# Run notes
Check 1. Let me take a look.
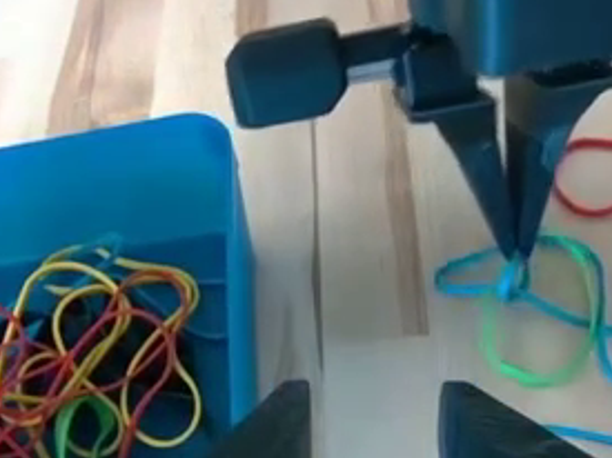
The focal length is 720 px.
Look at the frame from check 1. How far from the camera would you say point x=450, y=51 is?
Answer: approx. 242 mm
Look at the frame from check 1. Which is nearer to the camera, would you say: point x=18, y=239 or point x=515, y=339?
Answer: point x=515, y=339
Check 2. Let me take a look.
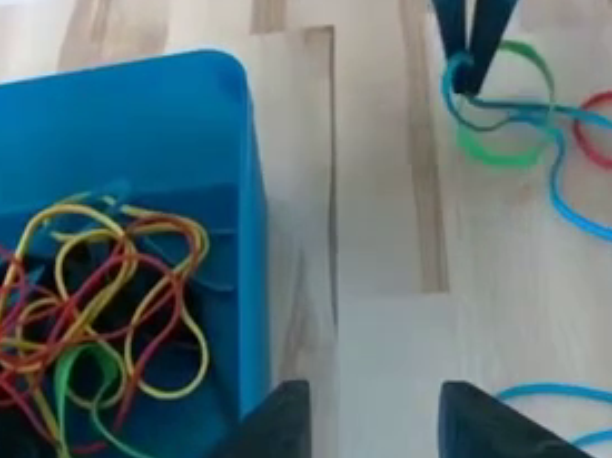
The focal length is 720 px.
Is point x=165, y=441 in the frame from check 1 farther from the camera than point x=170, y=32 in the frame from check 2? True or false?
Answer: false
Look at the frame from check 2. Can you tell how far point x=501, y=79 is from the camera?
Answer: approx. 330 mm
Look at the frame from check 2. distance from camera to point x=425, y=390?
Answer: approx. 256 mm
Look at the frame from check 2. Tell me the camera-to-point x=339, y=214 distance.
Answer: approx. 304 mm
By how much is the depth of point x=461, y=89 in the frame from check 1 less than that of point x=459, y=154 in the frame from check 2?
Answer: 65 mm
